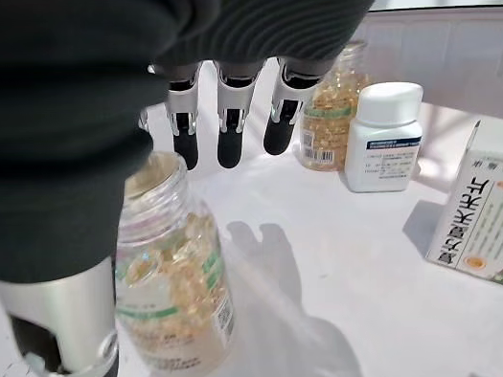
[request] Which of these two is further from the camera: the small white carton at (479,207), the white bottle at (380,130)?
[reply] The white bottle.
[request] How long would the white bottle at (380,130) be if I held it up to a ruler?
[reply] 7.4 cm.
